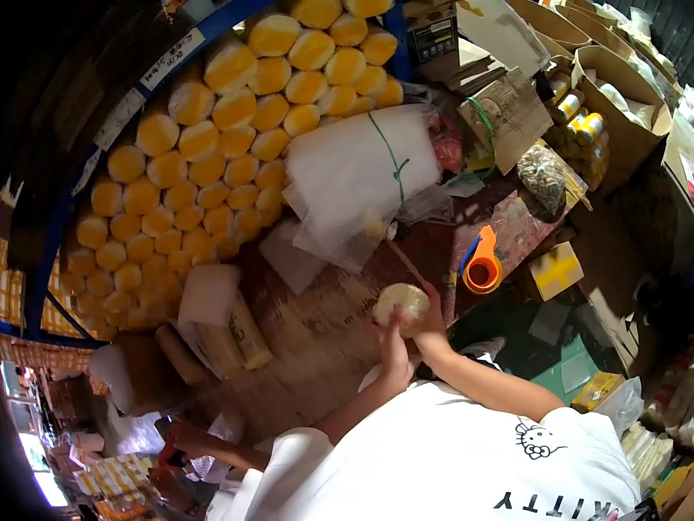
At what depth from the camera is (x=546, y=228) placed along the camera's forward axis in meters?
0.595

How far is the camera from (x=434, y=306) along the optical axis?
41.1cm

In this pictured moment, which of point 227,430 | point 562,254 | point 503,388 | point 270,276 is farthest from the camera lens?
point 562,254

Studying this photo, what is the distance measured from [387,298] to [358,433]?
8.68 inches

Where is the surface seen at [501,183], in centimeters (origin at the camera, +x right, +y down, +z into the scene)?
(43.6, -22.7, 64.9)

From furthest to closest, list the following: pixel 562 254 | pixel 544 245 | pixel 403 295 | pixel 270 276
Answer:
pixel 544 245, pixel 562 254, pixel 270 276, pixel 403 295

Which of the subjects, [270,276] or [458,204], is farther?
[270,276]

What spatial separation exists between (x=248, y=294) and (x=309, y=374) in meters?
0.310

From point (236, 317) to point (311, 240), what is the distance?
311 mm

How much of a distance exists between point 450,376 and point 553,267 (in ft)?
3.077

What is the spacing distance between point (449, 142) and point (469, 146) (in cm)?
7.7

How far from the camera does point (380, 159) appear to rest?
0.609 metres

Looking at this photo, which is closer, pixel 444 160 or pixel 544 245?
pixel 444 160

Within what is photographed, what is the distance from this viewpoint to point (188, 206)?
568mm

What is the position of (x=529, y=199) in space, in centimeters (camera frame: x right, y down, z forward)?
(51.4, -17.8, 61.6)

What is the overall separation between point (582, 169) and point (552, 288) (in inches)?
24.67

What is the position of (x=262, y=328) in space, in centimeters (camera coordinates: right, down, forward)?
(-25.8, 20.3, 76.1)

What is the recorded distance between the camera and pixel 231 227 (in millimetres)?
706

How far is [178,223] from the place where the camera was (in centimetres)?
58.5

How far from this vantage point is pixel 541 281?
0.918 metres

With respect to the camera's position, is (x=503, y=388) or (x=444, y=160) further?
(x=444, y=160)

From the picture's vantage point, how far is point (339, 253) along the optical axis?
656mm

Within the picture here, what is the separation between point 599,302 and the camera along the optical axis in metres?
0.886
